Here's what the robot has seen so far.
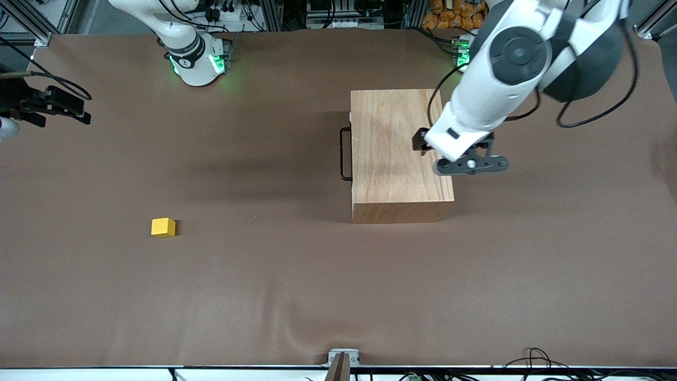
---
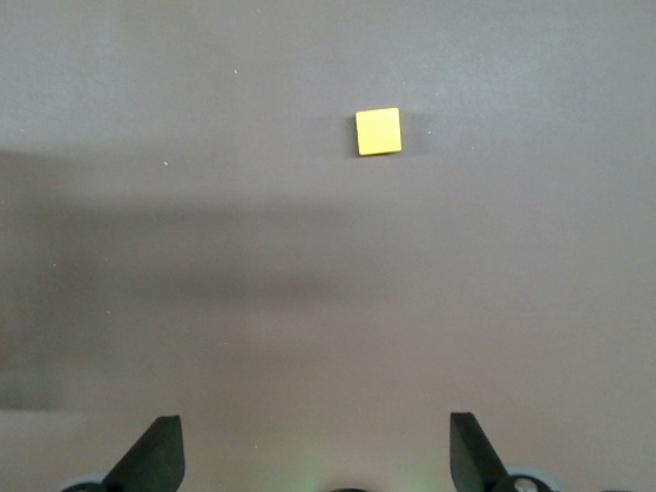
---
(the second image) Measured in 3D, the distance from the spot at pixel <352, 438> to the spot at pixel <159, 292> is 14.2 in.
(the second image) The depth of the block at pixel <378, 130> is 21.1 in.
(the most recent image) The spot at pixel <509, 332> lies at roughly 24.3 in from the camera.
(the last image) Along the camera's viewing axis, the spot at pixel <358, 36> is 21.7 in out.
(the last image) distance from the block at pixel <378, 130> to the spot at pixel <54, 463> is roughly 29.2 in
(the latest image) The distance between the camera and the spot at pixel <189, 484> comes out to 28.9 in.
